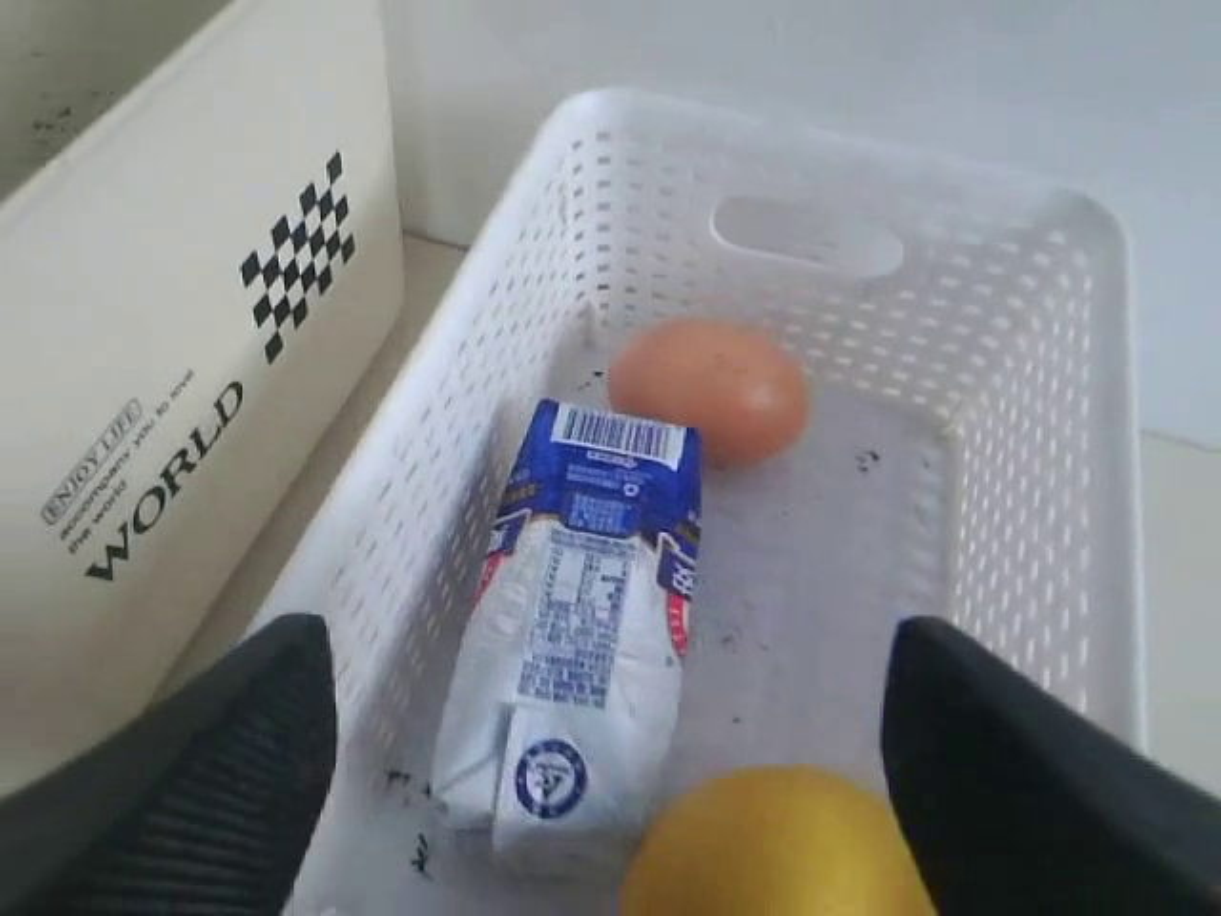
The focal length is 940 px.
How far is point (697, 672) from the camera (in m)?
0.246
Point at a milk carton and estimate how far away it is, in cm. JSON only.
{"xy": [582, 619], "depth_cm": 20.2}
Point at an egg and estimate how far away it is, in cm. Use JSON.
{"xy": [710, 390], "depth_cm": 26.8}
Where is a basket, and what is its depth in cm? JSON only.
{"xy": [1029, 344], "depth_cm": 25.5}
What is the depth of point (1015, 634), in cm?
21.1
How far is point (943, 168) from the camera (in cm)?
23.7
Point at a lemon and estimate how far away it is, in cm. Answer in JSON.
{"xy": [783, 850], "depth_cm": 17.5}
